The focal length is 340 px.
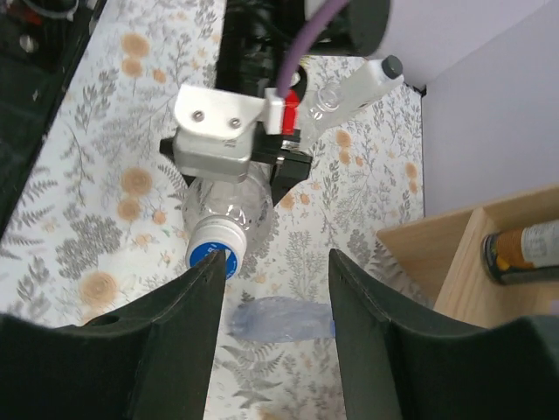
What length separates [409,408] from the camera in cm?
6.3

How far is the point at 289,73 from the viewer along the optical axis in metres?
0.163

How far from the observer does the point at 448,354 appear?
46 millimetres

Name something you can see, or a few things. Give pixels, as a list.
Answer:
- clear bottle (229, 203)
- blue cap (202, 252)

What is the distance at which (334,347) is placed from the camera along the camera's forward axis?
0.559 m

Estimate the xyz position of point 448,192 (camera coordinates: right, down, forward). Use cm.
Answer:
(37.5, -4.6, 75.8)

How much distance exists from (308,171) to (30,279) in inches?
13.44

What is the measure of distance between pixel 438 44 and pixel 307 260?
24.41 inches

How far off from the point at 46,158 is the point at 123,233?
0.414ft

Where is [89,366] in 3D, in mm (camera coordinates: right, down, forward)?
(-27, 22, 49)

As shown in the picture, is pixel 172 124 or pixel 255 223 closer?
pixel 255 223

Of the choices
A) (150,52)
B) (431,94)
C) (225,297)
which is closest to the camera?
(225,297)

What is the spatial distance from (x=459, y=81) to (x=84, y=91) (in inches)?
31.40

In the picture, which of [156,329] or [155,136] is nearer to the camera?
[156,329]

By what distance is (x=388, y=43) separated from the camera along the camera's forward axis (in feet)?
2.673

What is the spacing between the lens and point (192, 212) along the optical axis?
0.215 meters

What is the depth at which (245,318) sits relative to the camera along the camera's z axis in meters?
0.488

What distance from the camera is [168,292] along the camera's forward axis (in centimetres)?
9.5
